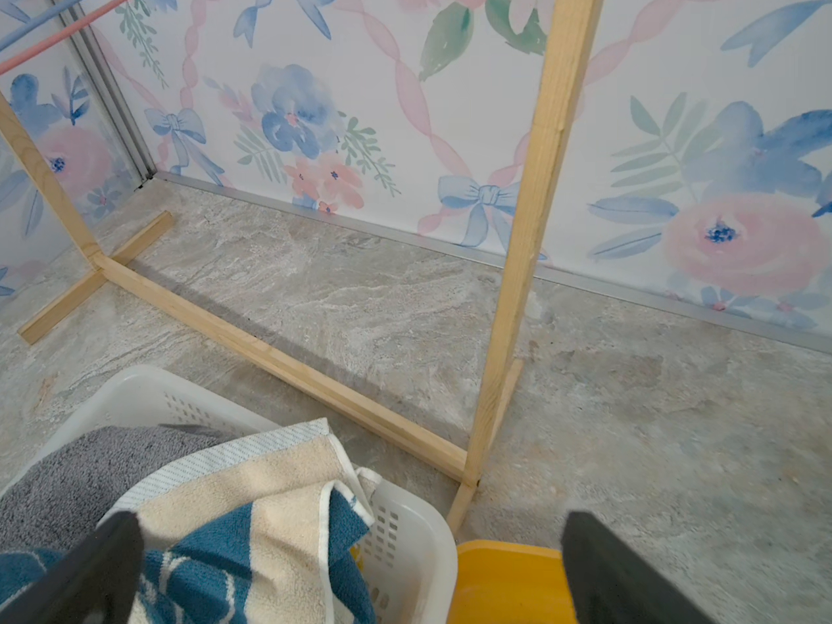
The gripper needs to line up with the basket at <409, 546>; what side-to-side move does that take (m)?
Looks like 0.037 m to the right.
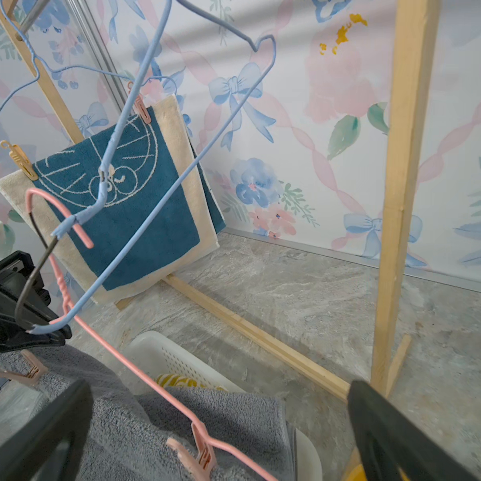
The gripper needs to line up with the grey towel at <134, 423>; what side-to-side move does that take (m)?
Looks like 0.086 m to the left.
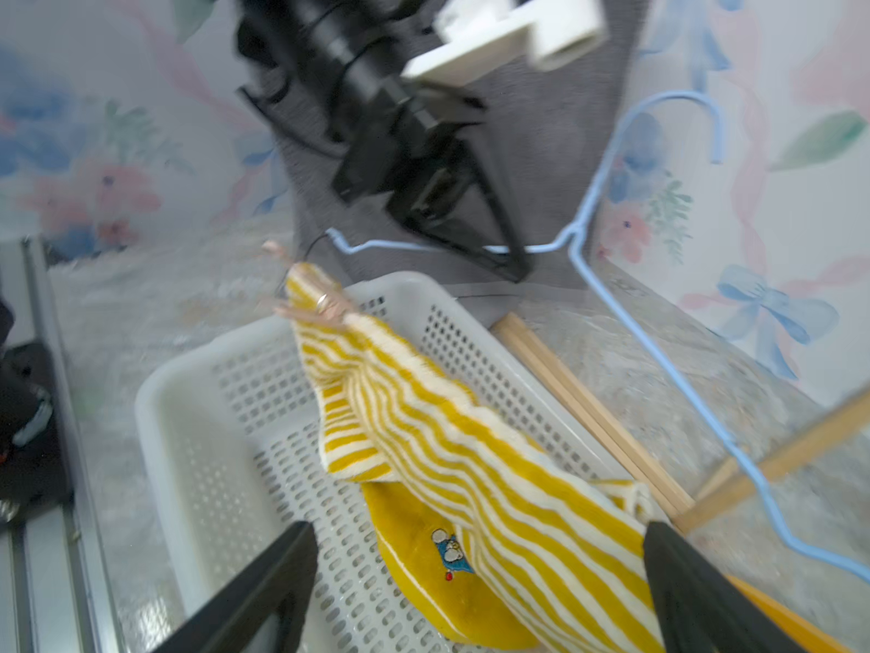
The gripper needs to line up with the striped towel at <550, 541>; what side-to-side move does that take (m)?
Looks like 0.031 m to the right.
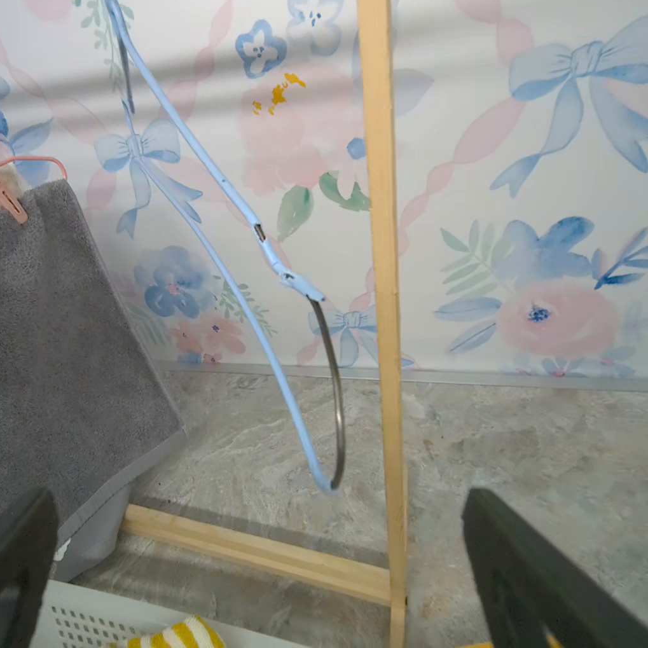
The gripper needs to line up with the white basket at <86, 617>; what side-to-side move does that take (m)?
Looks like 0.159 m to the left.
